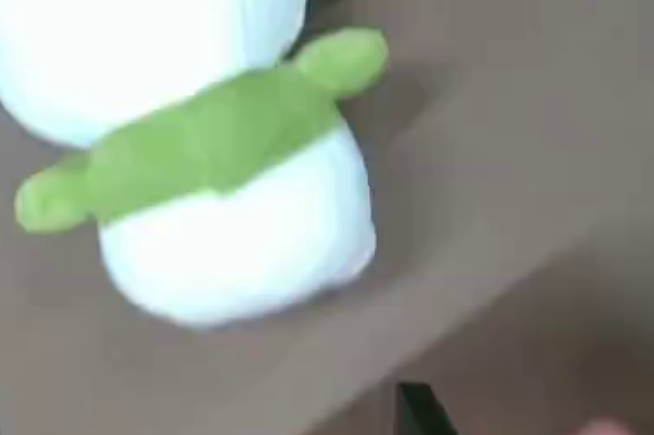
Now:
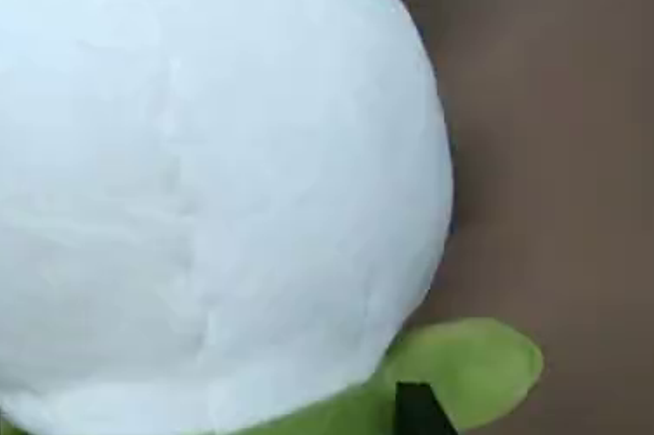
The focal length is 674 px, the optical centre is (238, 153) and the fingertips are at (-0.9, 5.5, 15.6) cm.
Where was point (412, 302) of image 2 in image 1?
[291, 23]
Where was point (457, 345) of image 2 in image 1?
[328, 44]
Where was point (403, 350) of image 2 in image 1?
[297, 56]
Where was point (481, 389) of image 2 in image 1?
[344, 62]
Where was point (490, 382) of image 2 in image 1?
[349, 57]
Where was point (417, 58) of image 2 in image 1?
out of view
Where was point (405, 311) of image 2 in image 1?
[288, 29]
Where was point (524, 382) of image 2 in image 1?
[379, 58]
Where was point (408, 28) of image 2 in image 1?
out of view
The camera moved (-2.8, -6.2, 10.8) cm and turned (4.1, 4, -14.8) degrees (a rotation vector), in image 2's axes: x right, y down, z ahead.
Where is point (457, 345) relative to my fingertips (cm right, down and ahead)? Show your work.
Match in image 1: (328, 44)
Lens distortion: small
Corrected for the turn = (328, 44) rotated by (-4.1, -4, 14.8) degrees = (299, 113)
Parallax in y = 113 − 345 = -232 px
Pixels from centre = 113 − 153 = -40 px
Depth = (focal length × move down − pixels from centre × move ahead) ÷ parallax = (674 × (-6.2) − (-40) × 10.8) ÷ (-232) = (-4178.8 − (-432)) ÷ (-232) = -3746.8 ÷ (-232) = 16.2 cm
Right of the camera = (x − centre x) × depth ÷ focal length = (457 − 238) × 16.2 ÷ 674 = 5.3 cm
Down from the camera = (y − centre y) × depth ÷ focal length = (345 − 153) × 16.2 ÷ 674 = 4.6 cm
From the fingertips = (right, down, depth) − fingertips = (5.3, 4.6, 16.2) − (-0.9, 5.5, 15.6) = (6.2, -0.9, 0.6) cm
Between the fingers? no
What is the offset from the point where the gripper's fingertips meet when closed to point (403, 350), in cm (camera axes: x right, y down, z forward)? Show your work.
Match in image 1: (297, 56)
Lens distortion: small
Corrected for the turn = (297, 56) rotated by (-4.1, -4, 14.8) degrees = (266, 117)
Parallax in y = 117 − 350 = -233 px
Pixels from centre = 117 − 153 = -36 px
Depth = (focal length × move down − pixels from centre × move ahead) ÷ parallax = (674 × (-6.2) − (-36) × 10.8) ÷ (-233) = (-4178.8 − (-388.8)) ÷ (-233) = -3790 ÷ (-233) = 16.3 cm
Right of the camera = (x − centre x) × depth ÷ focal length = (403 − 238) × 16.3 ÷ 674 = 4.0 cm
Down from the camera = (y − centre y) × depth ÷ focal length = (350 − 153) × 16.3 ÷ 674 = 4.8 cm
From the fingertips = (right, down, depth) − fingertips = (4.0, 4.8, 16.3) − (-0.9, 5.5, 15.6) = (4.9, -0.7, 0.7) cm
Between the fingers? maybe
